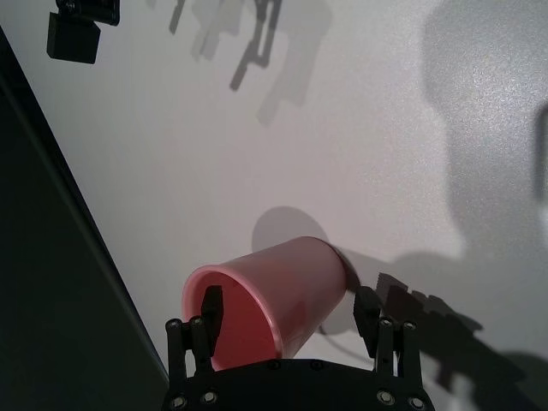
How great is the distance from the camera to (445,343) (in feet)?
0.60

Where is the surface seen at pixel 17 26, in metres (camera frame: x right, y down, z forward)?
(-0.355, -0.251, 0.466)

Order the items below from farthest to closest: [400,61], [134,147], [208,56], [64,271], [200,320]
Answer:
[64,271], [134,147], [208,56], [400,61], [200,320]

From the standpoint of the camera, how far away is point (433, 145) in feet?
0.55

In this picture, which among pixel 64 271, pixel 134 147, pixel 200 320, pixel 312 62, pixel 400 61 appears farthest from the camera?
pixel 64 271

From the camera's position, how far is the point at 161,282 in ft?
1.18

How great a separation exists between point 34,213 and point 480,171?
95.9 centimetres

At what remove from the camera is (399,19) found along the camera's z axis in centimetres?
16.7

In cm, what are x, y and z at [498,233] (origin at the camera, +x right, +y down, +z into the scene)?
(10.8, 1.3, 15.8)

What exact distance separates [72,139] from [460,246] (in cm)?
45.1

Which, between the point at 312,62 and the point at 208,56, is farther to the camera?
the point at 208,56

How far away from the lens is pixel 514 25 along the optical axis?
0.459ft

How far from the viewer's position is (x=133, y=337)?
82.9cm

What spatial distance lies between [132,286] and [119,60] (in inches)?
9.97

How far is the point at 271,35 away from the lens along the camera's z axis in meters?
0.21

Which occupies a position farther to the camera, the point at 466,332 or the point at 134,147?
the point at 134,147

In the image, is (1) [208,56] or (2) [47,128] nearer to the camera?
(1) [208,56]

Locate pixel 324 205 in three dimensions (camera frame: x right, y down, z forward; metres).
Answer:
(0.034, 0.001, 0.216)

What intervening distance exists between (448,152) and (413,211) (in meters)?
0.04

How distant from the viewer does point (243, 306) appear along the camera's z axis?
0.657 feet

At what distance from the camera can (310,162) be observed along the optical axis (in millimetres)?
216

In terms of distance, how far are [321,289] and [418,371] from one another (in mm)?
71

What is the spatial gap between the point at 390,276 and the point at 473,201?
0.06 metres
